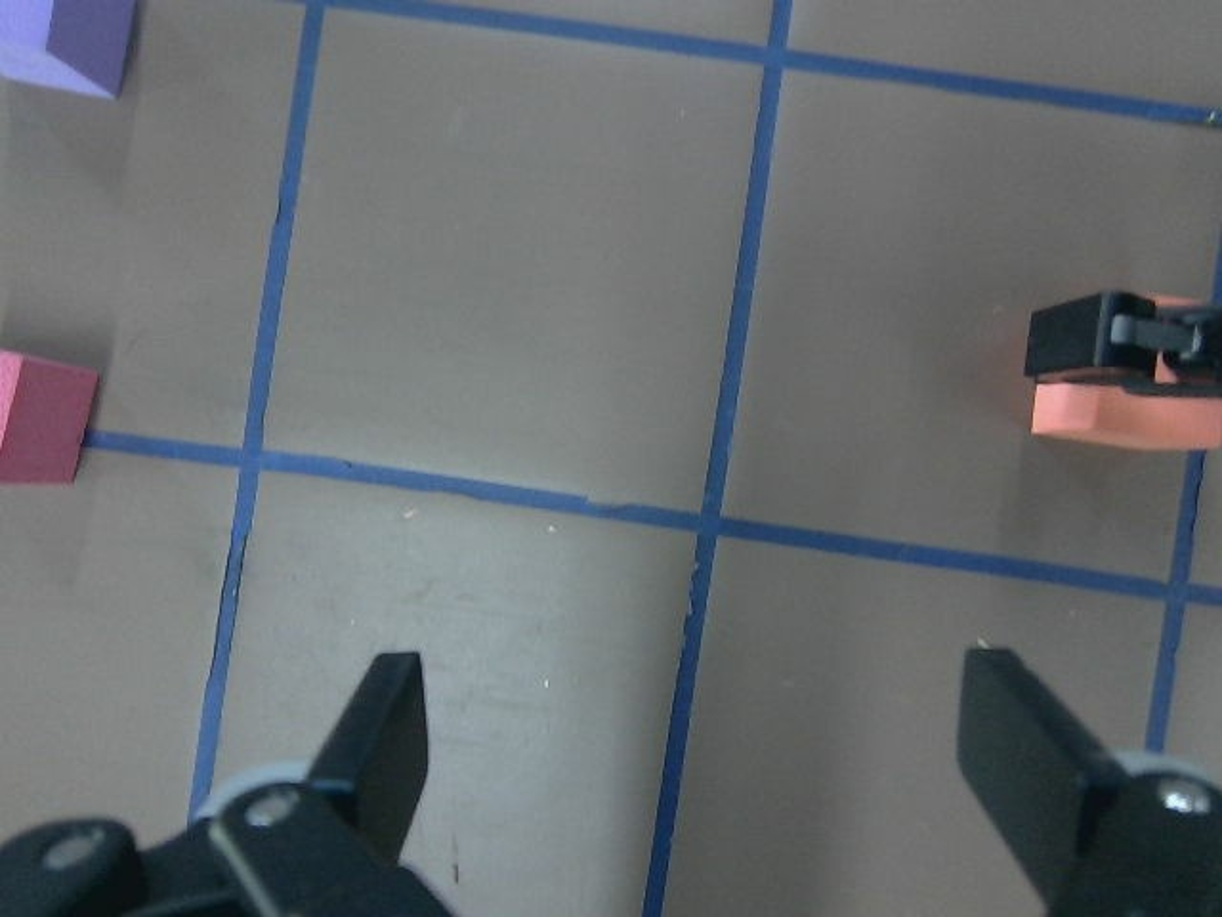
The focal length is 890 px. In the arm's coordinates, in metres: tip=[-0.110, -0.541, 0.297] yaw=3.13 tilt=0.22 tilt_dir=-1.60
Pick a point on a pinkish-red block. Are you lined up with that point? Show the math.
Pinkish-red block: at (44, 396)
Spot straight below the gripper: (661, 537)
Offset right in the image: about -0.296 m
Offset up in the image: about 0.074 m
Image right, in the arm's axes = (cos(yaw), sin(yaw)) = (cos(3.13), sin(3.13)) = (-1.000, 0.012)
Image up, in the arm's axes = (-sin(yaw), cos(yaw)) = (-0.012, -1.000)
Move = offset right * image right + offset up * image up = -0.296 * (-1.000, 0.012) + 0.074 * (-0.012, -1.000) = (0.295, -0.078) m
Target = tip + move = (-0.110, -0.541) + (0.295, -0.078) = (0.185, -0.619) m
Distance to move = sqrt(0.295^2 + (-0.078)^2) = 0.305 m
Lined up (within 0.02 m)? 0.305 >= 0.02, so no
